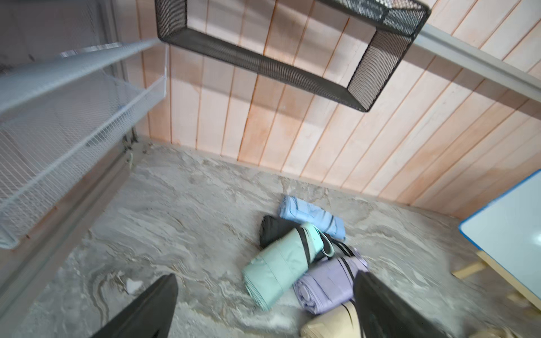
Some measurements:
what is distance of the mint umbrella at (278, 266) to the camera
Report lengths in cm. 30.7 centimetres
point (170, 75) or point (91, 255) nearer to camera point (91, 255)
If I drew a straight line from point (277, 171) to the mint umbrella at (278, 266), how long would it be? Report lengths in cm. 27.9 centimetres
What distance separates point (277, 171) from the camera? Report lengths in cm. 54.4 centimetres
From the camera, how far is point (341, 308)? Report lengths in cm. 30.1 centimetres
